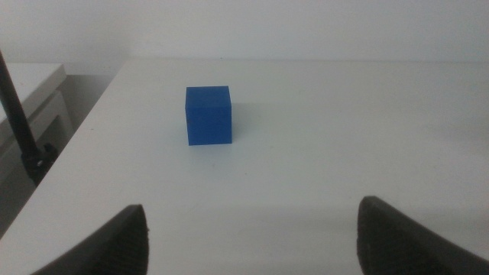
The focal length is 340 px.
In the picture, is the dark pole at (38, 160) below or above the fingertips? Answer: Above.
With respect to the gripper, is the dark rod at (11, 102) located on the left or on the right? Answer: left
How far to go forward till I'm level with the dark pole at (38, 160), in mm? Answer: 312
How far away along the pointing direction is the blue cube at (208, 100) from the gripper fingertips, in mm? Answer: 273
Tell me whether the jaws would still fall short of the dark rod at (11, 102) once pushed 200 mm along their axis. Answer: Yes.
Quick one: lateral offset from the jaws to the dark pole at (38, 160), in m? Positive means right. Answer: -0.270
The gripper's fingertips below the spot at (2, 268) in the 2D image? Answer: No.
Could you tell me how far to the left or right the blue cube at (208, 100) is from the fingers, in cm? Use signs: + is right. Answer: -4.4
